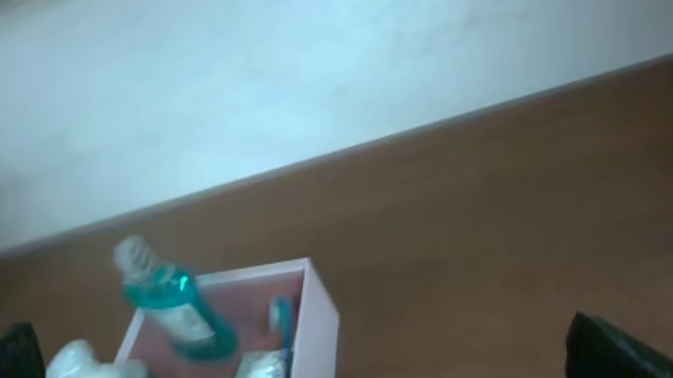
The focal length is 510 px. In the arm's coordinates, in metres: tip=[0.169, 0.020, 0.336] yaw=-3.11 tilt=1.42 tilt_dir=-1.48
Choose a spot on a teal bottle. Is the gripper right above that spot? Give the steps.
Teal bottle: at (158, 283)
Going straight down, the gripper lands: below the picture
Offset right in the picture ≈ -0.221 m
Offset up in the picture ≈ 0.279 m
Picture right, in the arm's axes = (cos(yaw), sin(yaw)) = (cos(-3.11), sin(-3.11)) = (-1.000, -0.032)
Picture up, in the arm's axes = (-sin(yaw), cos(yaw)) = (0.032, -1.000)
Move = offset right × picture right + offset up × picture up = -0.221 × (-1.000, -0.032) + 0.279 × (0.032, -1.000) = (0.230, -0.272) m
New position = tip + move = (0.169, 0.020) + (0.230, -0.272) = (0.399, -0.252) m
Distance to move = √(0.230² + (-0.272)²) = 0.356 m
Lined up (within 0.02 m)? 0.356 ≥ 0.02, so no
